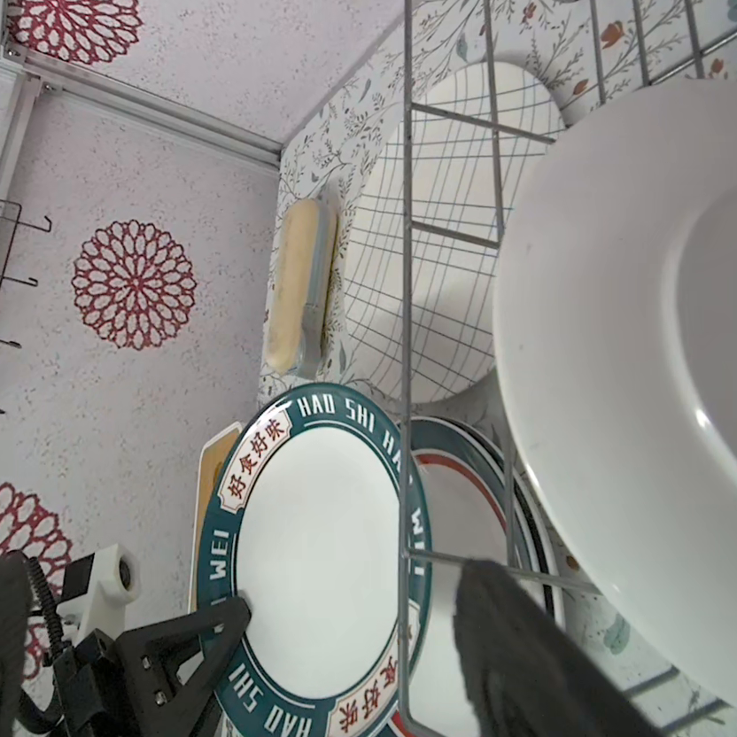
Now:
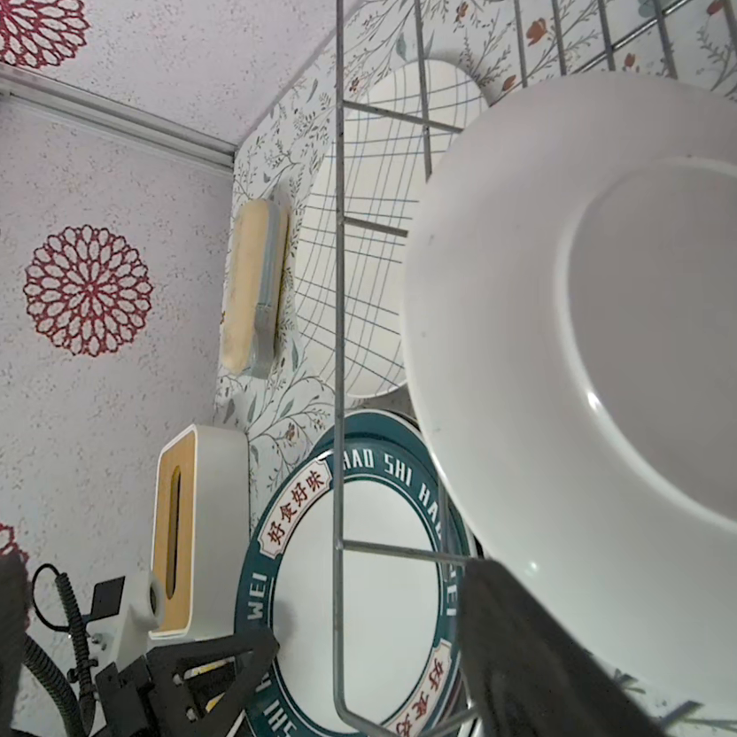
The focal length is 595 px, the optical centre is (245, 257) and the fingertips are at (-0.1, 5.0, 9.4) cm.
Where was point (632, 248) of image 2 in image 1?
out of view
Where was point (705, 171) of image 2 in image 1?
out of view
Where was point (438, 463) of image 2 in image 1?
[529, 478]
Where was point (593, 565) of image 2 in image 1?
[701, 593]
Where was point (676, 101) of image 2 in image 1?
out of view
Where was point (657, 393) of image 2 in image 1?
out of view
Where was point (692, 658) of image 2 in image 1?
out of view
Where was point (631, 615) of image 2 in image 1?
out of view
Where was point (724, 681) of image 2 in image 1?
out of view
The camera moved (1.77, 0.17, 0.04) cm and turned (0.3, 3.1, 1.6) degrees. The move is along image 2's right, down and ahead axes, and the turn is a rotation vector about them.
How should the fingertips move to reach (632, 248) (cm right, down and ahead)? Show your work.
Same point in image 1: out of view, so can't triangulate
Depth ≈ 16.7 cm
Right of the camera = (x − centre x) × depth / focal length = (632 − 245) × 16.7 / 595 = 10.9 cm
Down from the camera = (y − centre y) × depth / focal length = (248 − 257) × 16.7 / 595 = -0.3 cm
Offset = (right, down, depth) − fingertips = (10.9, -0.3, 16.7) − (-0.1, 5.0, 9.4) = (11.0, -5.3, 7.3) cm
If I closed now, would that point be between the fingertips? no
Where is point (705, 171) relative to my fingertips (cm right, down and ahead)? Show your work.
Same point in image 1: out of view, so can't triangulate
Depth ≈ 17.7 cm
Right of the camera ≈ 13.7 cm
Down from the camera ≈ -2.4 cm
Offset = (right, down, depth) − fingertips = (13.7, -2.4, 17.7) − (-0.1, 5.0, 9.4) = (13.8, -7.4, 8.3) cm
If I closed now, would that point be between the fingertips? no
